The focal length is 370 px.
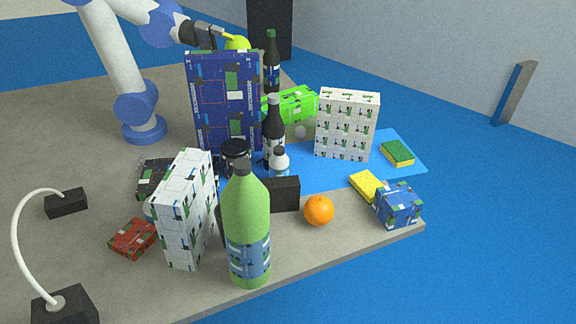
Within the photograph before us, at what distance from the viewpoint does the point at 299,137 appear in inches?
45.44

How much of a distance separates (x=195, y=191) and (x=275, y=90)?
718 millimetres

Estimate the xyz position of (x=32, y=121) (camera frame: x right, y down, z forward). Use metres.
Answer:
(-0.837, -0.134, 1.213)

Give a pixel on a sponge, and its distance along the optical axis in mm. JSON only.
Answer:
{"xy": [397, 153], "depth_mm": 1083}

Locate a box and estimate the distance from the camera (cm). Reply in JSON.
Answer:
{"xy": [134, 239], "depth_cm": 83.1}

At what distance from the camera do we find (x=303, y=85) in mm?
1295

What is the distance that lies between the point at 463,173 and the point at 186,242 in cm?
212.9

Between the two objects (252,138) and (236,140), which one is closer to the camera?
(236,140)

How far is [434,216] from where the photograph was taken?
2.107m

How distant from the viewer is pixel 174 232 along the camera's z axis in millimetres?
718

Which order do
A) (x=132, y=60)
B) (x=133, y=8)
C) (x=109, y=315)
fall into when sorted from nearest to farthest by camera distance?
(x=109, y=315) → (x=133, y=8) → (x=132, y=60)

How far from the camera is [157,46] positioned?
1.031 m

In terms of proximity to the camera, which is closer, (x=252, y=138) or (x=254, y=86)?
(x=254, y=86)

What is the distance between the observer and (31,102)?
1.298m

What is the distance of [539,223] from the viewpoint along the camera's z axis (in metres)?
2.085

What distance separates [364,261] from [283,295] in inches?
17.62

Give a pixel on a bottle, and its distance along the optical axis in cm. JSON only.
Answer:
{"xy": [246, 227], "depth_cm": 64.1}

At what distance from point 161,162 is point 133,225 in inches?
8.89

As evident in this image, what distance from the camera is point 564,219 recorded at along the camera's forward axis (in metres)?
2.111

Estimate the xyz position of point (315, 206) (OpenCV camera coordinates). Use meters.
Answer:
(0.064, 0.103, 0.867)
